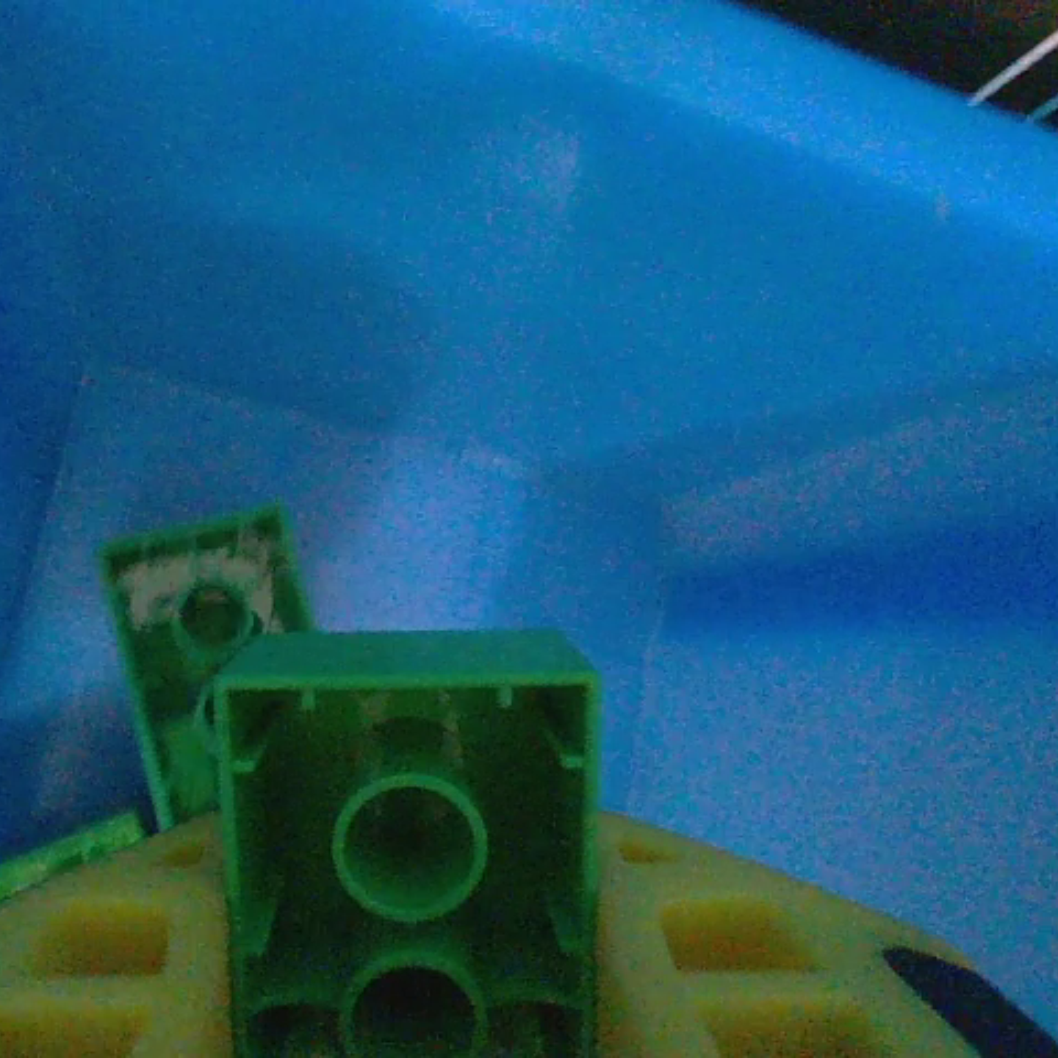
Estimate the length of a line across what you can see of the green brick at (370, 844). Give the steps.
True size ~ 3.0 cm
Opposite edges: (226, 845), (592, 843)
Size in pixels = sqrt((592 - 226)**2 + (845 - 843)**2) = 366 px
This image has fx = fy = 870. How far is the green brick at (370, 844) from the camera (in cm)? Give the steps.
Depth = focal length * true size / size in pixels = 870 * 3.0 / 366 = 7.1 cm
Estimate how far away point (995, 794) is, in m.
0.103
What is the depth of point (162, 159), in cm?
9.6
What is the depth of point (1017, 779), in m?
0.101
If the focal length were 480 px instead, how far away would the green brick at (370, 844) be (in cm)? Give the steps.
Depth = focal length * true size / size in pixels = 480 * 3.0 / 366 = 3.9 cm
